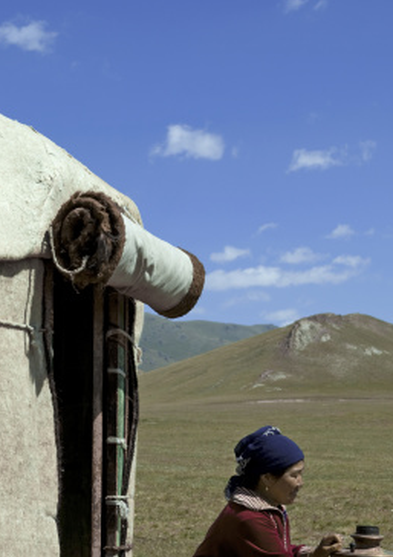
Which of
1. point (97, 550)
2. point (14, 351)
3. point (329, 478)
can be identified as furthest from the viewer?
point (329, 478)

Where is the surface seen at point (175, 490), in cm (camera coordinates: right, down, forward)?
(-37, 363, 1760)

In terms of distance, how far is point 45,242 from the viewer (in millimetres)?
4685

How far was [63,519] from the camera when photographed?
19.0ft

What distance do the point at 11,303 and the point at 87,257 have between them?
0.40 meters

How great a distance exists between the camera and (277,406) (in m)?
65.6

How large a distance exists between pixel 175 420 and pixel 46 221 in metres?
46.9

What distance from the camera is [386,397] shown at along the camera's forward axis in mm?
79700

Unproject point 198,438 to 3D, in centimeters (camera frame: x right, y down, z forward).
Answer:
(5, 568, 3642)

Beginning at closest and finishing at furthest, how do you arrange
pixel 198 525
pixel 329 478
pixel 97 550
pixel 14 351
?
pixel 14 351, pixel 97 550, pixel 198 525, pixel 329 478

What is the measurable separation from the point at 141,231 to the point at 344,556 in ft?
6.68

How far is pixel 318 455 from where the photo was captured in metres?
27.4

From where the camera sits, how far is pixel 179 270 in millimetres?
5672

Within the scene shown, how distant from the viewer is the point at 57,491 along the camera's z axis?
4.81m

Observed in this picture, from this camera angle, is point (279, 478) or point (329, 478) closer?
point (279, 478)

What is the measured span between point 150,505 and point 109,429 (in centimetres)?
991

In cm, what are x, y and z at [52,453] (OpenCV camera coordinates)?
(-67, 82, 479)

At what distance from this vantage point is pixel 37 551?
183 inches

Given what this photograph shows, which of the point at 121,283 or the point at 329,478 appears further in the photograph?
the point at 329,478

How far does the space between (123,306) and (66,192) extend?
0.98 metres

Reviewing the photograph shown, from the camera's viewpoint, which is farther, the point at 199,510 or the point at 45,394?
the point at 199,510

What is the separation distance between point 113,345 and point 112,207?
1.14m

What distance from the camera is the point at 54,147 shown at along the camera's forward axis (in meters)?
5.14
